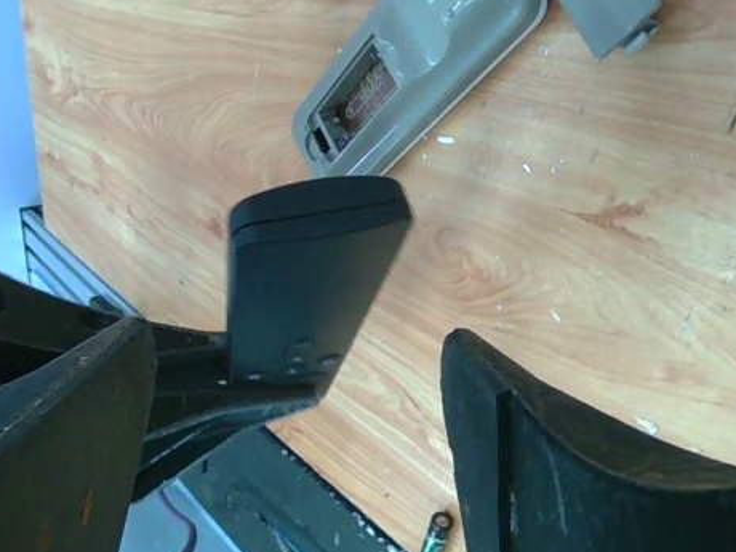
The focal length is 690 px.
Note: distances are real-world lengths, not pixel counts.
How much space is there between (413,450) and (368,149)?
0.147 metres

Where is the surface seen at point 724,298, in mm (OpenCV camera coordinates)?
(104, 6, 208)

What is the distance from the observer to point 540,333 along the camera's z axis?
0.854 feet

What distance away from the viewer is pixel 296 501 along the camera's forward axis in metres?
0.428

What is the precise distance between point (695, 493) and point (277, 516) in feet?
1.418

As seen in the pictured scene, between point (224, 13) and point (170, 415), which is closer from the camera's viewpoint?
point (170, 415)

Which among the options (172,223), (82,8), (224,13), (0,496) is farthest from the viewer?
(82,8)

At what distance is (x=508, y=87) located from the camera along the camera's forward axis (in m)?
0.244

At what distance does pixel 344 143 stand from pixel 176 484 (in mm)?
392

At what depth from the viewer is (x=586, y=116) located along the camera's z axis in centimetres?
22.5

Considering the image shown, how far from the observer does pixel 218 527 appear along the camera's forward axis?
0.521 m

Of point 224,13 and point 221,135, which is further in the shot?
point 221,135

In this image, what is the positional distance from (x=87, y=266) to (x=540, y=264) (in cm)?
49.0

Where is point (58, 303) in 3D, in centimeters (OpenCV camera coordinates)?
(-8.8, 0.8, 19.0)

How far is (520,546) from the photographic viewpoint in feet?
0.302

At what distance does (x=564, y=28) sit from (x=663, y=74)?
0.036m

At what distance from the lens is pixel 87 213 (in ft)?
1.932

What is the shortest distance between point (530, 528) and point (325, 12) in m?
0.265

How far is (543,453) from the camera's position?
3.27 inches

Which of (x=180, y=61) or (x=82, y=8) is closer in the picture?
(x=180, y=61)

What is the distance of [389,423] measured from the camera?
1.115 feet

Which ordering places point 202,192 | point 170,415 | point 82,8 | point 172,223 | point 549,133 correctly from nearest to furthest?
point 170,415
point 549,133
point 202,192
point 172,223
point 82,8

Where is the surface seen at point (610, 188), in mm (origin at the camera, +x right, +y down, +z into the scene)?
(78, -29, 226)
